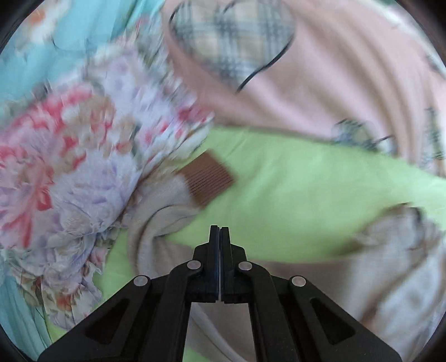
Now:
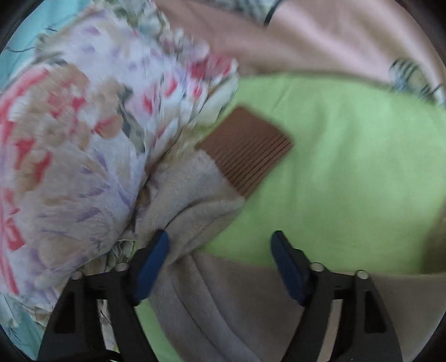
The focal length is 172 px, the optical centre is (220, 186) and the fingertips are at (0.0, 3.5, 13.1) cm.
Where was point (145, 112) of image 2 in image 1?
[145, 143]
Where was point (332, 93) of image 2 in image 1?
[275, 147]
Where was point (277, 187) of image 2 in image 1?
[220, 206]
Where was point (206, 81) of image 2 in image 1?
[188, 124]
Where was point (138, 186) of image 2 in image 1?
[131, 191]
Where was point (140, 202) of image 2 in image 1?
[129, 203]
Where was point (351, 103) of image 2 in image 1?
[288, 155]
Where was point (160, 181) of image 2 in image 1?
[144, 191]
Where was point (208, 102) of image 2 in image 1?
[185, 142]
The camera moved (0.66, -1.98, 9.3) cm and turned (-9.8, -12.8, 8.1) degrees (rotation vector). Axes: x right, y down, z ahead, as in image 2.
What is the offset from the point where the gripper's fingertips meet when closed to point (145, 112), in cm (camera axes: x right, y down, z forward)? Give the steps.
Same point in image 1: (145, 143)
Lens distortion: noticeable, but triangulation still works here
Without the rotation = (145, 143) rotated by (9.8, 12.8, -8.1) degrees = (178, 123)
Shift in x = 178 - 145 = 33 px
Pixels from centre = 178 - 220 = -42 px
Depth = (focal length * move right - pixels from centre * move ahead) / shift = (172 * 0.66 - (-42) * 9.3) / 33 = (113.52 - (-390.6)) / 33 = 504.12 / 33 = 15.3 cm
Right of the camera: about -7.7 cm
Down from the camera: about -7.6 cm
From the fingertips = (right, down, depth) - fingertips = (-7.7, -7.6, 15.3) - (0.0, 3.5, 13.1) = (-7.7, -11.1, 2.2) cm
Would closing now pinch that exact spot? no
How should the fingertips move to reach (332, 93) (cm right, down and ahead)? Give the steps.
Same point in image 1: (275, 147)
Lens distortion: too large to triangulate
Depth by eye: about 15.0 cm
Right of the camera: about 13.4 cm
Down from the camera: about -11.1 cm
From the fingertips = (right, down, depth) - fingertips = (13.4, -11.1, 15.0) - (0.0, 3.5, 13.1) = (13.4, -14.6, 1.9) cm
Would closing now pinch that exact spot? no
